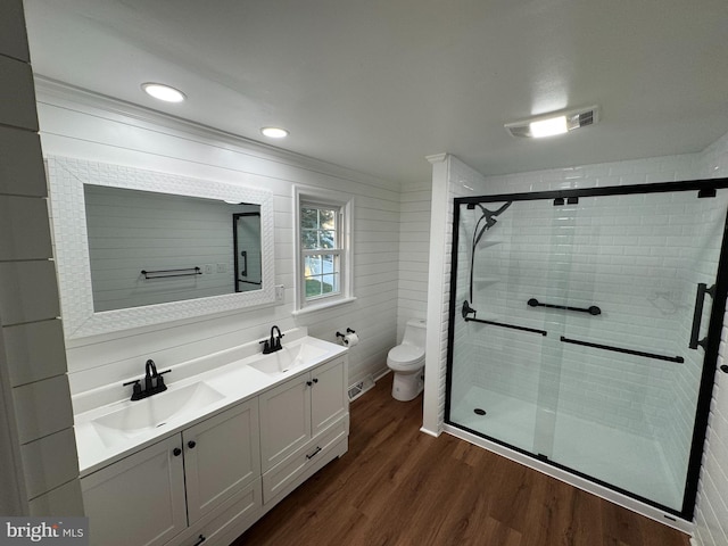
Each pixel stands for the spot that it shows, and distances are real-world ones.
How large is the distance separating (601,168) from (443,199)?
4.70ft

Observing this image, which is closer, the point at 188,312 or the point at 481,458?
the point at 188,312

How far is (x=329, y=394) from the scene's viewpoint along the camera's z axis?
2.11 metres

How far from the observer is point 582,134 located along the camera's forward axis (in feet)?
5.98

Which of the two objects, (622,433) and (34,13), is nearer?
(34,13)

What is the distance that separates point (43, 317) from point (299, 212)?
193cm

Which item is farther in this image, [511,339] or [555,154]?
[511,339]

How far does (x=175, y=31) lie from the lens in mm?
985

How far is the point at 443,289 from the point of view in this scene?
2410mm

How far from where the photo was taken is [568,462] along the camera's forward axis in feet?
7.04

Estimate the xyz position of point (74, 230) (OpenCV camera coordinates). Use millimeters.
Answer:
(-1332, -196, 1348)

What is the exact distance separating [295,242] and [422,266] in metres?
1.70

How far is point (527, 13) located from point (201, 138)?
172cm

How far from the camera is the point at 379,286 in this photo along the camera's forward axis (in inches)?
133

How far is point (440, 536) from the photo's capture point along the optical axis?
1665 millimetres

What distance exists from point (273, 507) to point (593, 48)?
8.99 feet

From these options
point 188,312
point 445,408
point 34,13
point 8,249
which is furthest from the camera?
point 445,408

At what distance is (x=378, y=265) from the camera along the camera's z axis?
3.33 m

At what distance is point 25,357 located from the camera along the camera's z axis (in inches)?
19.9

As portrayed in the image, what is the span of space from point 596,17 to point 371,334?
2.92 metres

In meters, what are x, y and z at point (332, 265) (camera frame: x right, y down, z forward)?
(-0.31, -0.07, 2.89)

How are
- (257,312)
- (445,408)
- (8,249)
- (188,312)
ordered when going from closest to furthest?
1. (8,249)
2. (188,312)
3. (257,312)
4. (445,408)

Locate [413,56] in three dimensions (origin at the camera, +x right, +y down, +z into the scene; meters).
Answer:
(0.19, -0.81, 1.10)
